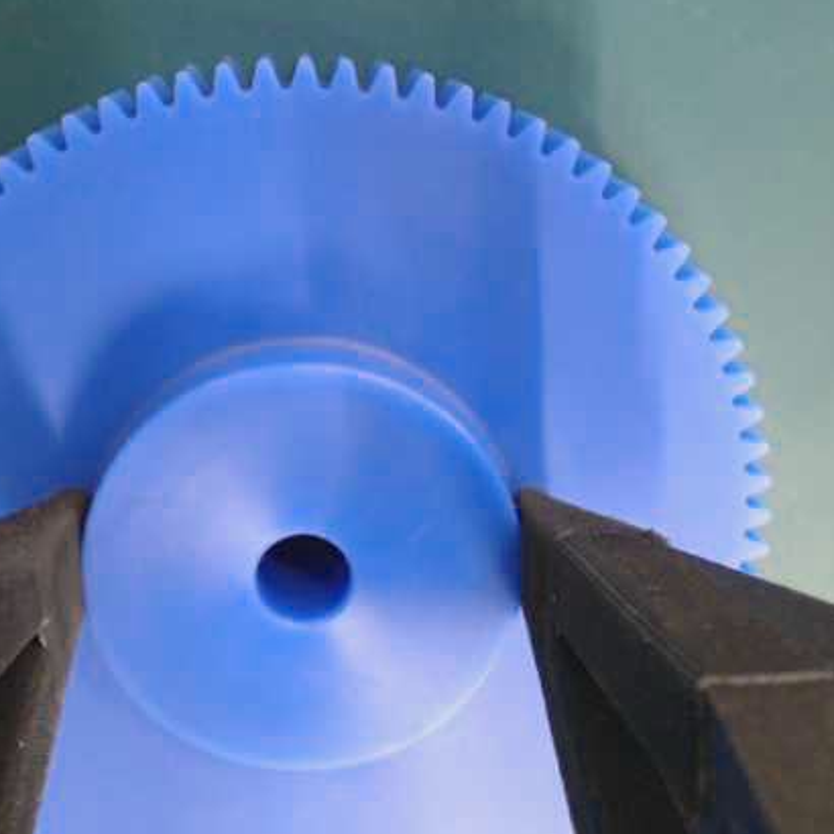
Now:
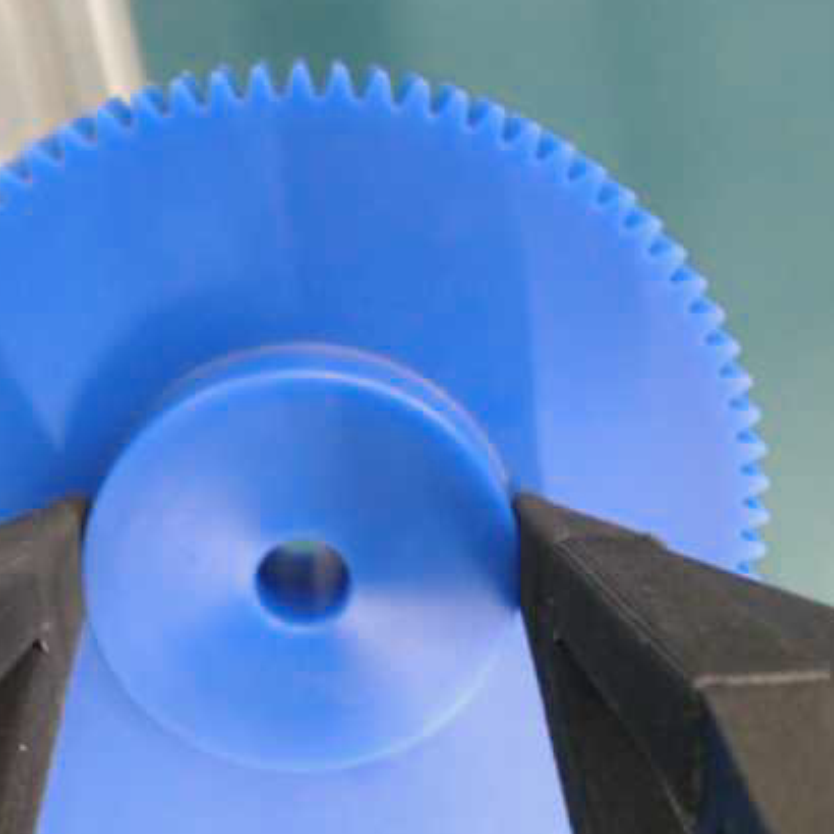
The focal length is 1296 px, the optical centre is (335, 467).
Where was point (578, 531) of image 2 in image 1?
moved
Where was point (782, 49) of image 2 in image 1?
out of view
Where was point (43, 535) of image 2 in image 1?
moved
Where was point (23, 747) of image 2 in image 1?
moved
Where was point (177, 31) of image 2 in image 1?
out of view
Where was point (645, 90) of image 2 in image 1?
out of view
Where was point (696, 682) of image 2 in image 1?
on the gripper
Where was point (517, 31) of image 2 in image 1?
out of view
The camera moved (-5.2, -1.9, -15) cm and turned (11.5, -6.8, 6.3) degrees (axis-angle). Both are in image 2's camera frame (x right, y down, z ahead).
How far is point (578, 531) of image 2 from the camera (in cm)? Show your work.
Match in image 1: it moved, so can't triangulate
Depth by eye ≈ 14.2 cm
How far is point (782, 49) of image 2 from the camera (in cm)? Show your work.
Match in image 1: out of view, so can't triangulate
Depth by eye ≈ 29.4 cm
